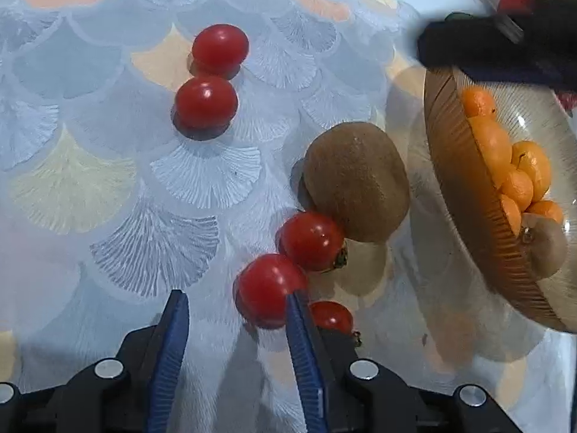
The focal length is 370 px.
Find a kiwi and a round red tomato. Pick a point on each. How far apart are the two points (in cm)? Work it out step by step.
Kiwi: at (355, 176), depth: about 15.4 cm
Round red tomato: at (263, 286), depth: about 14.3 cm
Offset in the image plane: about 6.1 cm
Depth offset = 15.4 - 14.3 = 1.1 cm
Total distance = sqrt(offset in the image plane^2 + depth offset^2) = sqrt(6.1^2 + 1.1^2) = 6.2 cm
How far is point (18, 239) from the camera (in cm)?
13.3
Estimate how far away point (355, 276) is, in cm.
18.5
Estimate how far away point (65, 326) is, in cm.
12.9
